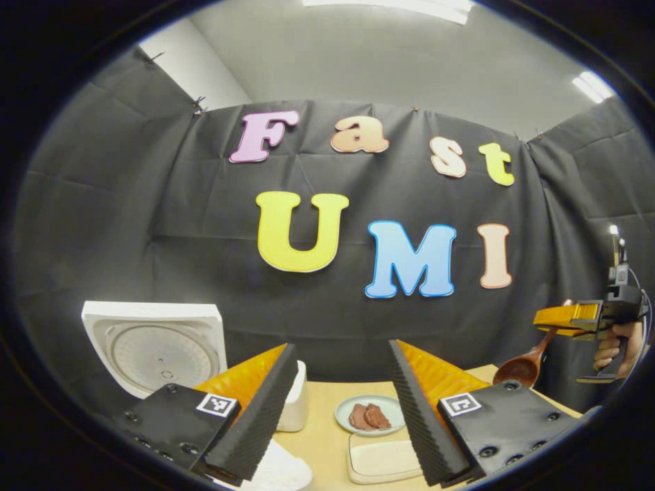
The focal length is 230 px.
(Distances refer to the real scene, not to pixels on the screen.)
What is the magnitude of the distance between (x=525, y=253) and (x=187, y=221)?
1462mm

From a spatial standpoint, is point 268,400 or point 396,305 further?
point 396,305

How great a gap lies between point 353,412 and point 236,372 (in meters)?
0.63

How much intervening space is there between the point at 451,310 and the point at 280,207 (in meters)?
0.82

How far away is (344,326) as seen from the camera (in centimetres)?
78.8

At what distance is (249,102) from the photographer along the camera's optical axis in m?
2.16

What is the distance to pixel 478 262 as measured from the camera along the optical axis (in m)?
0.75

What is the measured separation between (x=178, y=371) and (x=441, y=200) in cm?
103.7

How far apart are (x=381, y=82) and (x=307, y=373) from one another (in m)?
2.76

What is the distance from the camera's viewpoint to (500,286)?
69.3 centimetres

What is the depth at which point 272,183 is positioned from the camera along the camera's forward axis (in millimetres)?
868

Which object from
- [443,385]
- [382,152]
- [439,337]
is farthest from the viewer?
[382,152]

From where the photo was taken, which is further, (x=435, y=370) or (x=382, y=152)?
(x=382, y=152)

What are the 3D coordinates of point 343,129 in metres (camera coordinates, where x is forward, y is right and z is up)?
(0.902, 0.066, 0.612)

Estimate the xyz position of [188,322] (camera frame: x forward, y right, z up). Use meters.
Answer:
(0.288, -0.226, -0.138)

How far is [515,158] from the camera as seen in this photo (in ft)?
2.53

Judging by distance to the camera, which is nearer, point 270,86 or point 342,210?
point 342,210

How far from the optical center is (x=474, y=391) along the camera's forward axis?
0.06m

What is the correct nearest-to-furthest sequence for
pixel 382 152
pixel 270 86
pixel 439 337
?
1. pixel 439 337
2. pixel 382 152
3. pixel 270 86

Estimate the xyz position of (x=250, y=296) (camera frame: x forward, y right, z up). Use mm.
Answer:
(801, -297, -219)

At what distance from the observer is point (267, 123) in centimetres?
91.5

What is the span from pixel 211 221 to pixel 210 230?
1.71 inches

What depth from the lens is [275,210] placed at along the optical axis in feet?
2.76
